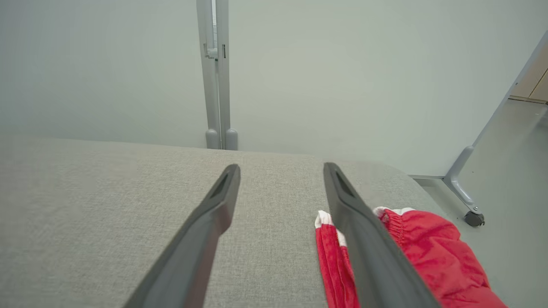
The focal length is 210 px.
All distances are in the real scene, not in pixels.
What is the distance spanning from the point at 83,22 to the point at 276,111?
0.543 m

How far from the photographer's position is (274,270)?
0.208 meters

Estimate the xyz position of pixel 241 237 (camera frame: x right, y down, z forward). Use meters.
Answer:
(-0.035, 0.093, 0.232)

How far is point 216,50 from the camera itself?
55.9 centimetres

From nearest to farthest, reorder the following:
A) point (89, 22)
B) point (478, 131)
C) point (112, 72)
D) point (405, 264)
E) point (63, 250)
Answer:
point (405, 264)
point (63, 250)
point (89, 22)
point (112, 72)
point (478, 131)

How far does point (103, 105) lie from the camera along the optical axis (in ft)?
2.011

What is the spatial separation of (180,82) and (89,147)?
12.34 inches

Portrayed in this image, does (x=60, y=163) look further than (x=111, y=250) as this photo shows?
Yes

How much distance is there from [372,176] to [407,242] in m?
0.151

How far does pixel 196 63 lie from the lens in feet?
1.868

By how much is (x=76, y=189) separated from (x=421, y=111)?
33.99 inches

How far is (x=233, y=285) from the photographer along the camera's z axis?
19.2 centimetres

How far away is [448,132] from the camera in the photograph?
0.727 m

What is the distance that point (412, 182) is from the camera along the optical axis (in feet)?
1.168

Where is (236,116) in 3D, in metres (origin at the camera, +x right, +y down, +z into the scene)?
(-0.115, -0.113, 0.664)

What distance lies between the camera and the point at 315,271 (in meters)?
0.212

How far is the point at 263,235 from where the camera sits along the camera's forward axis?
239 millimetres

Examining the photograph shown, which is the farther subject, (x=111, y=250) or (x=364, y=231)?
(x=111, y=250)

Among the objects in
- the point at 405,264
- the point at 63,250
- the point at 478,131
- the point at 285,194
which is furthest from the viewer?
the point at 478,131

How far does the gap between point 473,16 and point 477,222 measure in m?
0.682

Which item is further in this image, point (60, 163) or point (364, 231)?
point (60, 163)

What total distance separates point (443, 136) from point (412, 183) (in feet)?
1.775

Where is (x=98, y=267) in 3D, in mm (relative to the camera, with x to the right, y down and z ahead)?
(-161, 106, 187)
